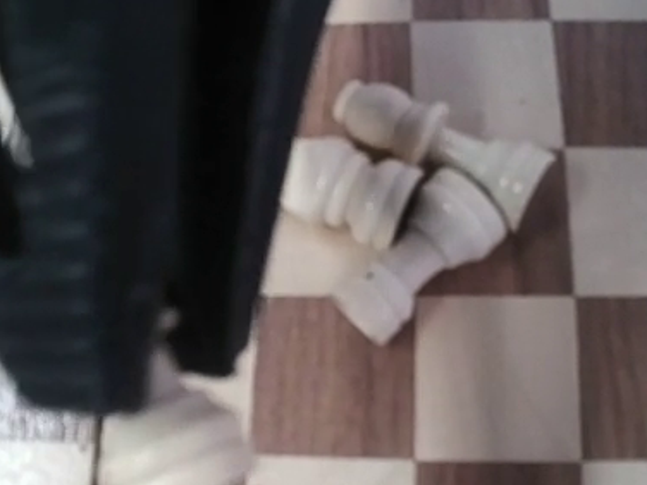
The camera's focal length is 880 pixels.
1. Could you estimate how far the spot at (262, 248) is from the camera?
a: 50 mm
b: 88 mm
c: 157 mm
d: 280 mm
b
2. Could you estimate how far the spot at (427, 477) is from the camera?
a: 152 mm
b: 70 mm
a
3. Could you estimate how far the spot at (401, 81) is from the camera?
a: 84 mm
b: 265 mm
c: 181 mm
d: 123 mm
c
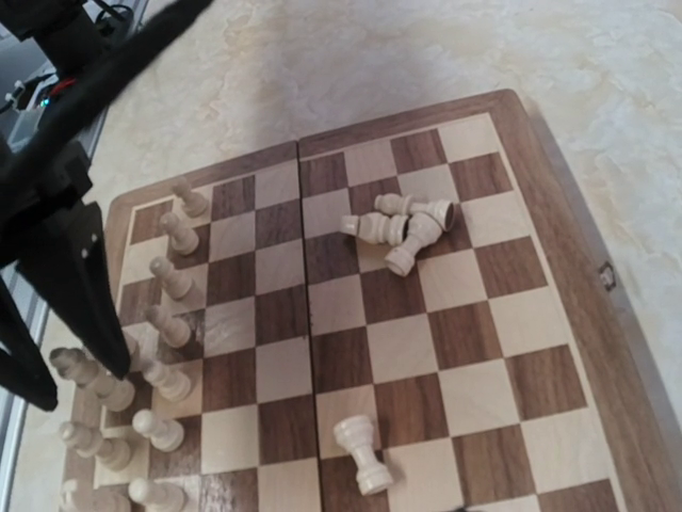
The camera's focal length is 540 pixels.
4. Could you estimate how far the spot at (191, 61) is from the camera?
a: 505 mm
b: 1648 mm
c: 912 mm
a
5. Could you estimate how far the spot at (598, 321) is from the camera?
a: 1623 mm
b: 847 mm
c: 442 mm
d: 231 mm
d
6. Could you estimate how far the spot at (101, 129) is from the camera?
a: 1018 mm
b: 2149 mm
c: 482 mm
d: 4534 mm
c
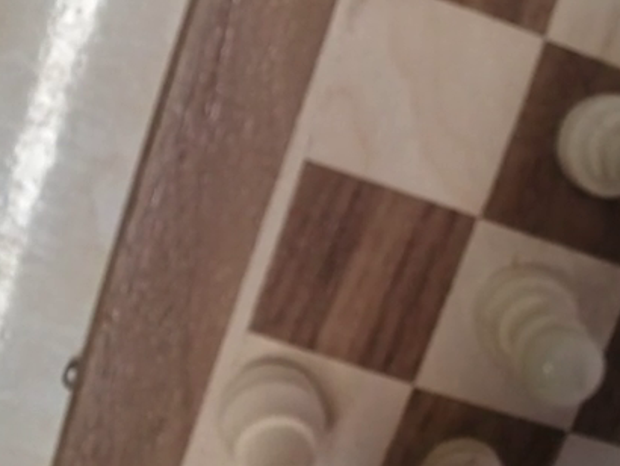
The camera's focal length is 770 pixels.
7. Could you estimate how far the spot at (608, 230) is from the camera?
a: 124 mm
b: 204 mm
a
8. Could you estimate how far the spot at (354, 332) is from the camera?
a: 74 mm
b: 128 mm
b
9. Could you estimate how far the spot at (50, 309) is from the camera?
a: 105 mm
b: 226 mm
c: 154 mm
c
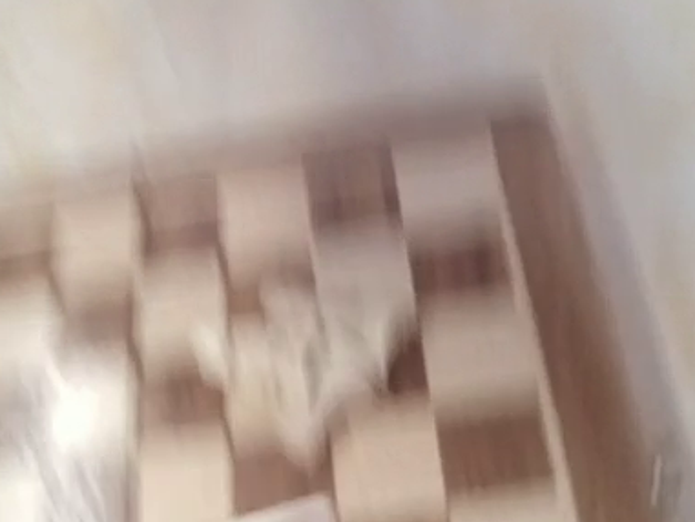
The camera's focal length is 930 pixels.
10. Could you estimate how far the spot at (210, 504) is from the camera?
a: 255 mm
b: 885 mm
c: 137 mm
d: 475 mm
a
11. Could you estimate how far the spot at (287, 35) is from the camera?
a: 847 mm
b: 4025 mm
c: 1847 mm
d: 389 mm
d
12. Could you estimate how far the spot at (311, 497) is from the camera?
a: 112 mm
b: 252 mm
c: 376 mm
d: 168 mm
b
